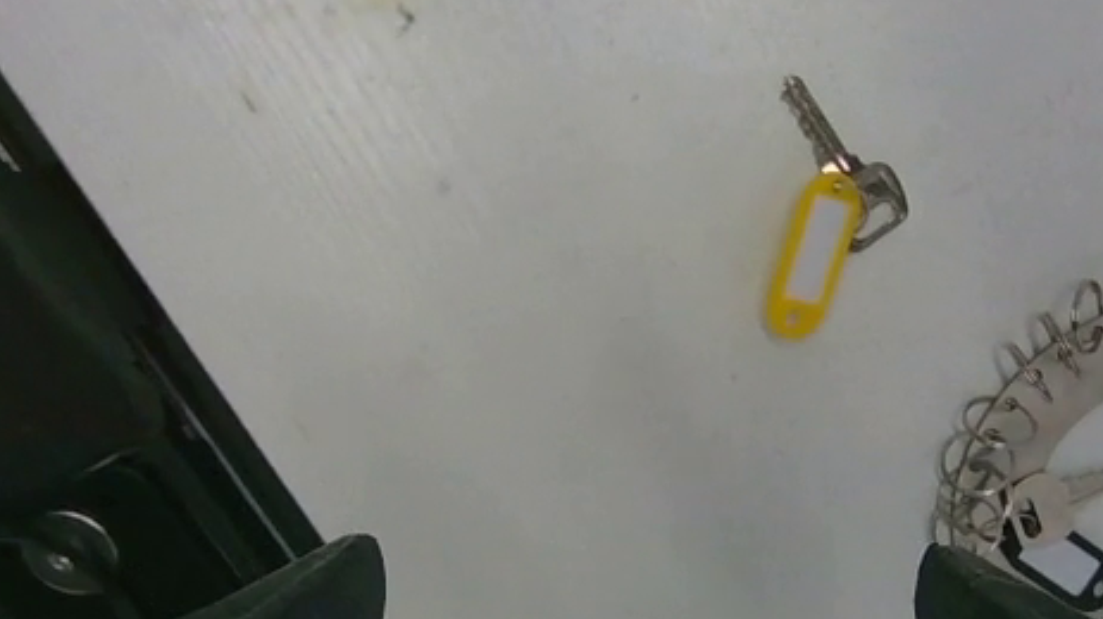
Estimate the yellow-headed key's real width, not how big it looks in the image. Round it.
2 centimeters
Tell me how long the yellow-headed key is, end to end. Round it.
5 centimeters
